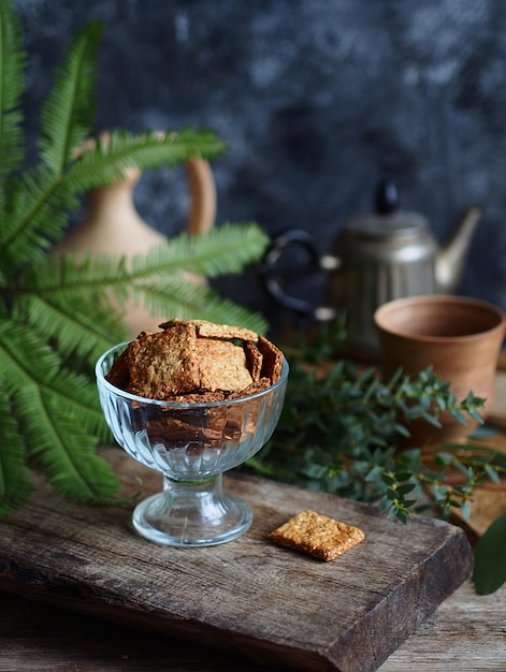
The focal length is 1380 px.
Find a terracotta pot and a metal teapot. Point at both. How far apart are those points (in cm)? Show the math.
Terracotta pot: at (133, 231), depth: about 114.5 cm
Metal teapot: at (376, 265), depth: about 118.3 cm
Offset in the image plane: about 20.7 cm
Depth offset = 118.3 - 114.5 = 3.8 cm
Total distance = sqrt(offset in the image plane^2 + depth offset^2) = sqrt(20.7^2 + 3.8^2) = 21.0 cm
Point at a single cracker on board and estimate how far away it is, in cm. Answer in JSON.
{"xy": [317, 535], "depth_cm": 85.1}
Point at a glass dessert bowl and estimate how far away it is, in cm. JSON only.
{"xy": [190, 456], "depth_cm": 83.3}
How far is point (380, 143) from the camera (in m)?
1.290
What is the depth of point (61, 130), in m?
1.017
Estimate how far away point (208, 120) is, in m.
1.270
